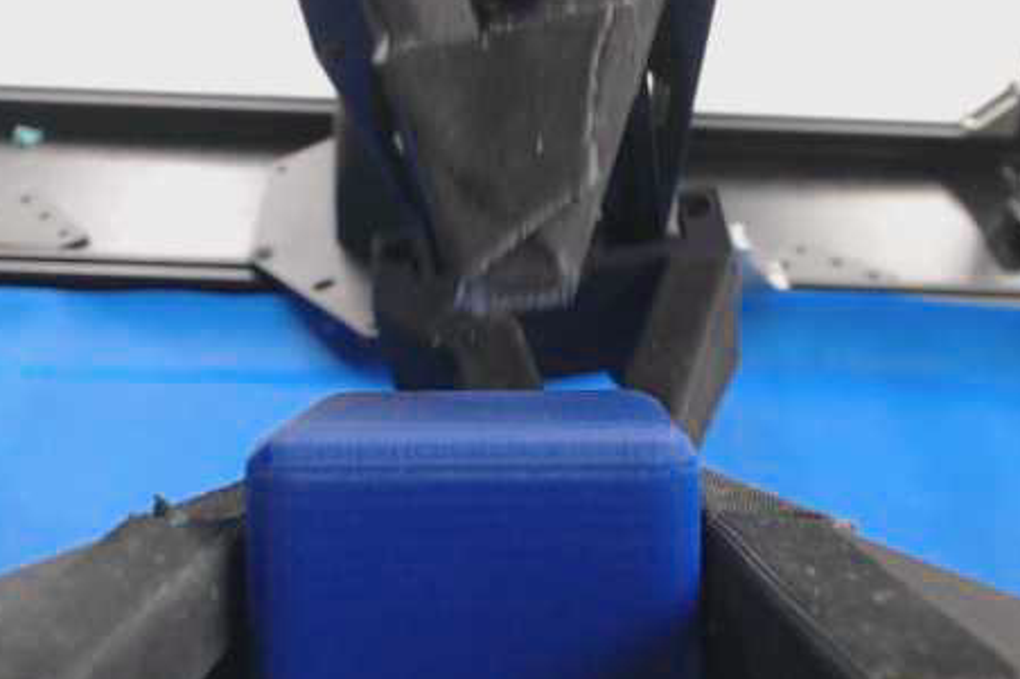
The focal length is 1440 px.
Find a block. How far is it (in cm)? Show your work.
Location: (472, 639)
Edges: (247, 618), (698, 615)
Size in pixels = √((698 − 247)² + (618 − 615)²) = 451 px
Actual size ≈ 4.6 cm
Depth = focal length × actual size / size in pixels = 1440 × 4.6 / 451 = 14.7 cm
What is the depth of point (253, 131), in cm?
79.4
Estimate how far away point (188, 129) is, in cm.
79.4
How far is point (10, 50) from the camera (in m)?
0.874
